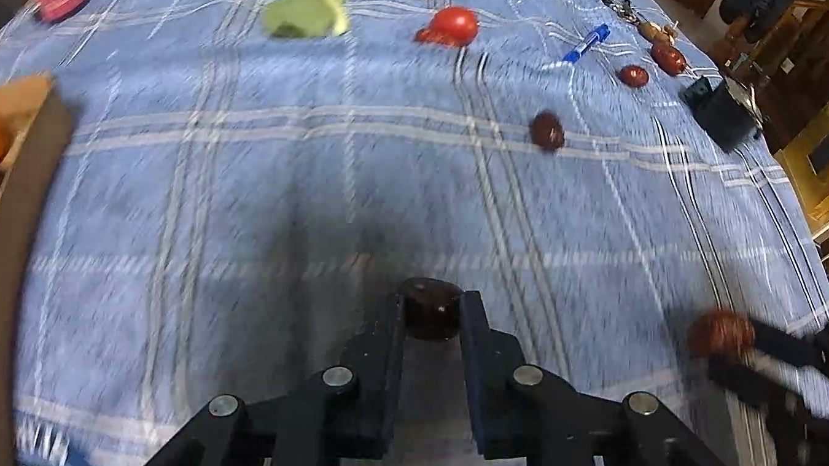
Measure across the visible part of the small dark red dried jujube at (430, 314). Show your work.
Actual span ≈ 2.2 cm
Edge pixels: (430, 278), (430, 341)
Apparent span = 341 − 278 = 63 px
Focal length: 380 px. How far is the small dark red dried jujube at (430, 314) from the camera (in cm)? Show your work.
Distance = focal length × actual span ÷ apparent span = 380 × 2.2 ÷ 63 = 13.3 cm
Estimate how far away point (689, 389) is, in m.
0.148
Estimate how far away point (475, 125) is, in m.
0.211
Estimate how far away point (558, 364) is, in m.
0.146
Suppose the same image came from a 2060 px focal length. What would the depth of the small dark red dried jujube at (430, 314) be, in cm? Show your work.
Distance = focal length × actual span ÷ apparent span = 2060 × 2.2 ÷ 63 = 71.9 cm
